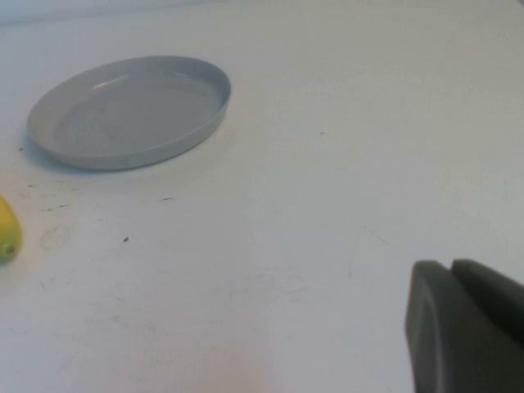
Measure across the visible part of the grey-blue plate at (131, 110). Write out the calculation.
Physical size ~ 17.6 cm
Opposite edges: (27, 131), (228, 97)
Size in the image = sqrt((228 - 27)**2 + (131 - 97)**2) = 204 px
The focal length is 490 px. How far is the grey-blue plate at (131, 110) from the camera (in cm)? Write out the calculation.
Depth = focal length * physical size / size in the image = 490 * 17.6 / 204 = 42.3 cm
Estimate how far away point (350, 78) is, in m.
0.493
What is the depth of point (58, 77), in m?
0.519
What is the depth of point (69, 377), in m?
0.259
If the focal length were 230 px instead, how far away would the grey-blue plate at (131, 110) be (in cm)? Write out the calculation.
Depth = focal length * physical size / size in the image = 230 * 17.6 / 204 = 19.8 cm
